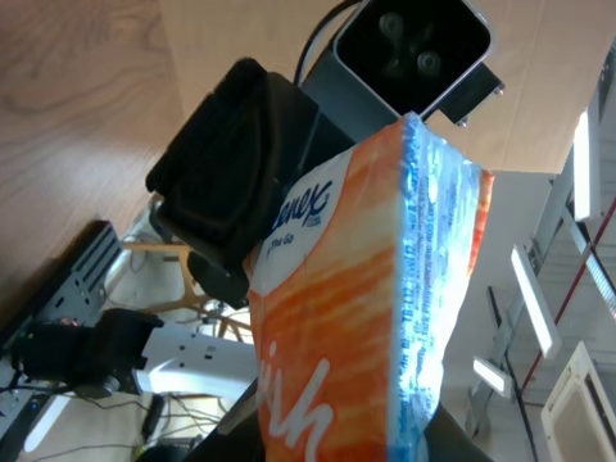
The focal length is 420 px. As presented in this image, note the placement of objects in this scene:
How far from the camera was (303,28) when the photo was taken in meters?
0.761

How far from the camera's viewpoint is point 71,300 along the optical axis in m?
0.545

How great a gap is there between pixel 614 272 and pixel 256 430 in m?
4.138

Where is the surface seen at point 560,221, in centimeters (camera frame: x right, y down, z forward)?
(226.9, -8.6, 360.6)

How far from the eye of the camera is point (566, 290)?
12.437ft

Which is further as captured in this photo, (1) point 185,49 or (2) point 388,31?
(1) point 185,49

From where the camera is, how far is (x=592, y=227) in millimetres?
3252

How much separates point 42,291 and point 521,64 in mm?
816

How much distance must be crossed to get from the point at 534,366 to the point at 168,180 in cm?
494.9

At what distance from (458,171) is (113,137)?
26.95 inches

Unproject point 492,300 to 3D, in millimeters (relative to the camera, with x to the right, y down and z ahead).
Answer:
(2126, 807, 4682)

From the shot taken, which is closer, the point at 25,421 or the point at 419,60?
the point at 419,60

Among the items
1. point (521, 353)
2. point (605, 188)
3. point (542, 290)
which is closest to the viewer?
point (605, 188)

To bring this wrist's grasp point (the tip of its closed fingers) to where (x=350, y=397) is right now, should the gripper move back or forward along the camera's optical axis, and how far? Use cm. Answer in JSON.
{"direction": "back", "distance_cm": 4.1}

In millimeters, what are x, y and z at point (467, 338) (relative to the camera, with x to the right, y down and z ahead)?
(1987, 1331, 5059)

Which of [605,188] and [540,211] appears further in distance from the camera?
[540,211]

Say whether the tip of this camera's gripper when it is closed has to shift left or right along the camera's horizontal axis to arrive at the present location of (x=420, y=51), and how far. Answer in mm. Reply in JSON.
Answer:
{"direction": "right", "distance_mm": 33}

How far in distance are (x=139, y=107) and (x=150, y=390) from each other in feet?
1.583

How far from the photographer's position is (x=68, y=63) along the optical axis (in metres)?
0.550

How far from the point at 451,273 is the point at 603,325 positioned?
466.7cm

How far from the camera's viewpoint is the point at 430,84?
141 mm

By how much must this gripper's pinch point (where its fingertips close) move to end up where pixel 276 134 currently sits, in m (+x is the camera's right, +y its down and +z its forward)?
(-0.013, -0.061, 0.025)

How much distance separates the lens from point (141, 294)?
248.9 cm

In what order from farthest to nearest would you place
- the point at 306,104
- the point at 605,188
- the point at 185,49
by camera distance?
the point at 605,188, the point at 185,49, the point at 306,104

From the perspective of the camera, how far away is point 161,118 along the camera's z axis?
2.599ft

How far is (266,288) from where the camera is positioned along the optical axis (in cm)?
7.3

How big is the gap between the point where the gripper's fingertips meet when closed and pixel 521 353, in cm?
515.3
